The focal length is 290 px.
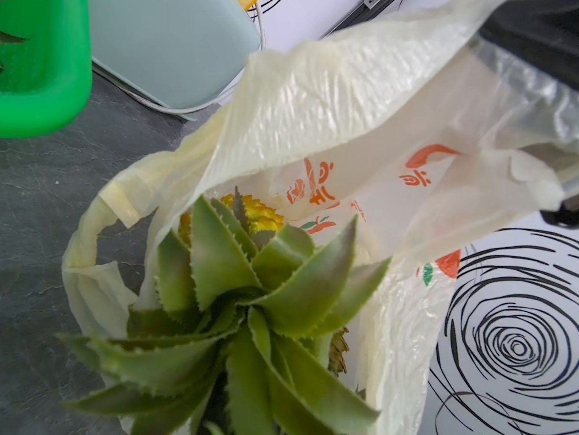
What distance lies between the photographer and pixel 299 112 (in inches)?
3.49

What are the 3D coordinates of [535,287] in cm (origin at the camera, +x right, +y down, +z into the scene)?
(38.7, 10.5, 52.0)

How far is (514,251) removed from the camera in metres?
0.538

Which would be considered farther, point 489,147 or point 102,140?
point 102,140

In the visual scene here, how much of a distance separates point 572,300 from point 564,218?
46.6cm

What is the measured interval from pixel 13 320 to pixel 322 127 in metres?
0.181

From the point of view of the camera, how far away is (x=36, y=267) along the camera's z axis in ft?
0.508

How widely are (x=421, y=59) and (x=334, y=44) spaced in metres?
0.031

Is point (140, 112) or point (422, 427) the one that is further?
point (422, 427)

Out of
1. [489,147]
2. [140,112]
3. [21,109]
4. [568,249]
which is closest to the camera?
[21,109]

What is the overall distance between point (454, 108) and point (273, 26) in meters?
0.627

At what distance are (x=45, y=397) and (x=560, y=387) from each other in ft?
2.149

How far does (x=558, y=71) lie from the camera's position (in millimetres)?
107

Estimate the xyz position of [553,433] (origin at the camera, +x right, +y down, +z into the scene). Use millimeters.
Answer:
(385, 300, 484)

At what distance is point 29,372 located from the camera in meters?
0.129

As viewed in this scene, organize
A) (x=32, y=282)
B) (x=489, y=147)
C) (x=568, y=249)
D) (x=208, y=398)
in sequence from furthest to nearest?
1. (x=568, y=249)
2. (x=32, y=282)
3. (x=489, y=147)
4. (x=208, y=398)

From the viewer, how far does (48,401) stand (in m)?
0.130

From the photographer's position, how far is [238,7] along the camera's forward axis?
332mm

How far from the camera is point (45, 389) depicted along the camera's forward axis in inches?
5.19

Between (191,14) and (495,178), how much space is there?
31.6 cm

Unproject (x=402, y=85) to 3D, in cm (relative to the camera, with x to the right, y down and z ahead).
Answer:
(3.5, -4.0, 9.9)

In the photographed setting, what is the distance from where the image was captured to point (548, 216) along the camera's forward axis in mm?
165
